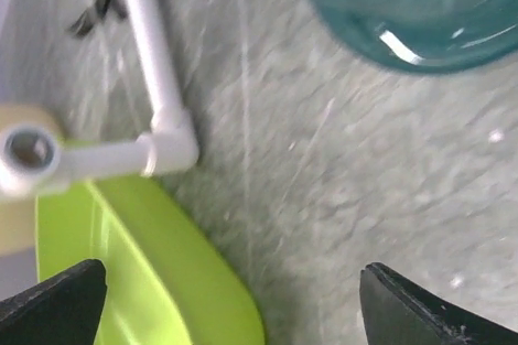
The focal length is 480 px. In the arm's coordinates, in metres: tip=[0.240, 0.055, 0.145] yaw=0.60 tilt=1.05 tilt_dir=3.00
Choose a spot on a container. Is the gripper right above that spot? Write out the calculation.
Container: at (432, 8)
Going straight down, the gripper lands at: (464, 205)
Offset right in the picture ~ -0.025 m
Offset up in the picture ~ 0.092 m
Picture right, in the arm's axes = (cos(yaw), sin(yaw)) = (cos(0.60), sin(0.60)) = (0.825, 0.565)
Picture up, in the arm's axes = (-sin(yaw), cos(yaw)) = (-0.565, 0.825)
Move = offset right * picture right + offset up * picture up = -0.025 * (0.825, 0.565) + 0.092 * (-0.565, 0.825) = (-0.073, 0.062) m
New position = tip + move = (0.240, 0.055) + (-0.073, 0.062) = (0.167, 0.117) m
Length of the move = sqrt((-0.073)**2 + 0.062**2) = 0.096 m
Lined up (within 0.02 m)? 0.096 >= 0.02, so no
